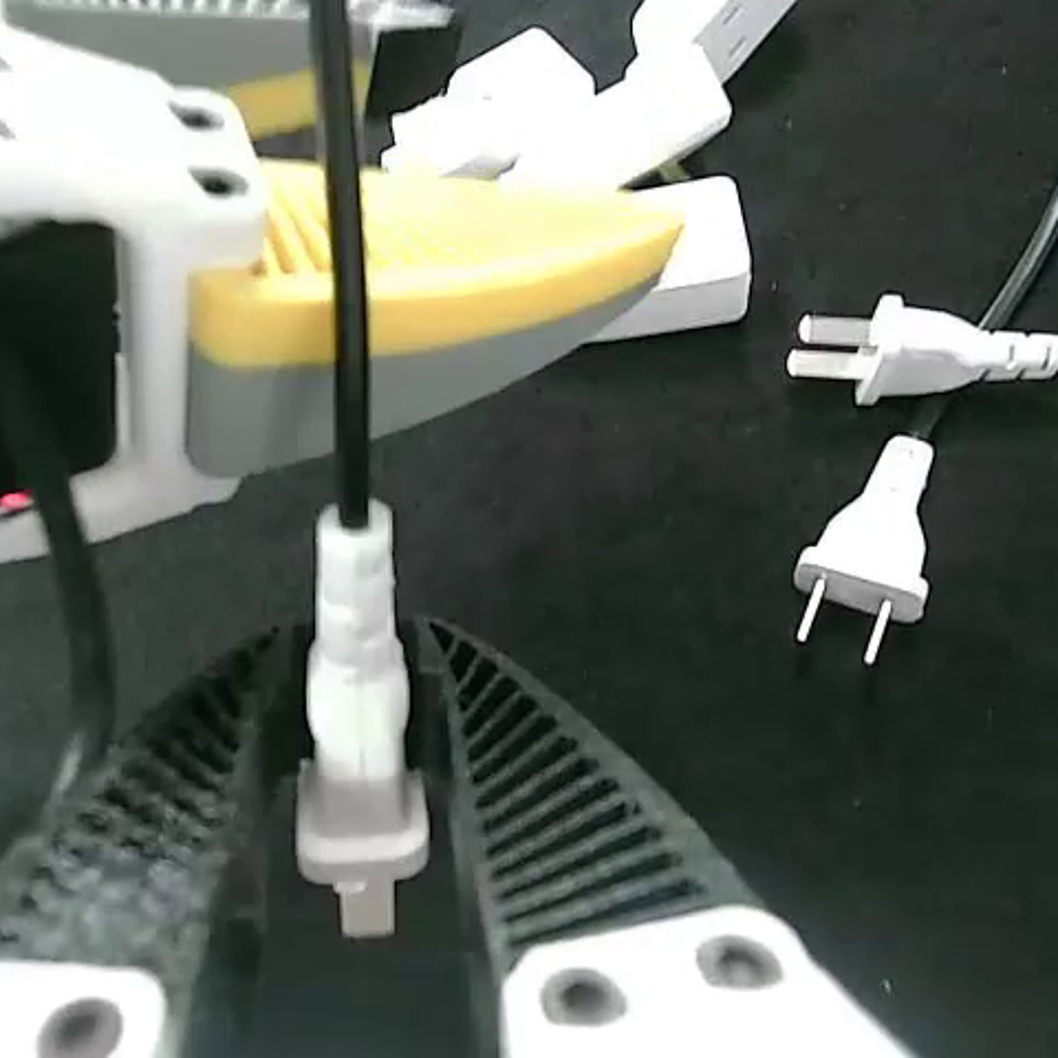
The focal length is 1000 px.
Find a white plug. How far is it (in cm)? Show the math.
Location: (907, 351)
Edge pixels: (919, 309), (932, 391)
Span in the image = √((932 − 919)² + (391 − 309)²) = 83 px
Real span ≈ 1.8 cm
Distance from the camera = focal length × real span / span in the image = 1000 × 1.8 / 83 = 21.7 cm
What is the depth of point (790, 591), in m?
0.207
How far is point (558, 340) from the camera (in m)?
0.106
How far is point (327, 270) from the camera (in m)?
0.092
